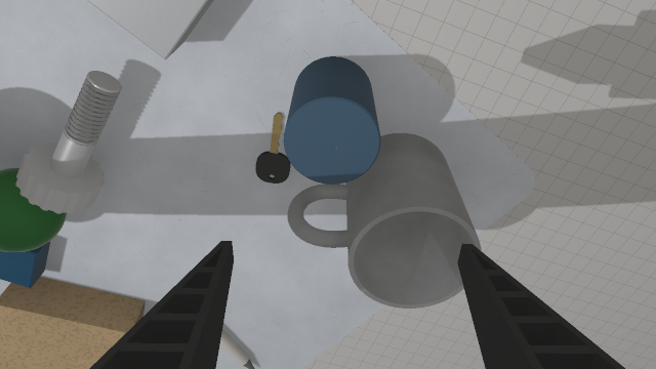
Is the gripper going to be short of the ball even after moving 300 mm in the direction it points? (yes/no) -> no
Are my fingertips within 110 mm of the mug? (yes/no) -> no
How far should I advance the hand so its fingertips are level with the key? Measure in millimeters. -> 178 mm
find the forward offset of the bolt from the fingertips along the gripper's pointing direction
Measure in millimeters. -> 152 mm
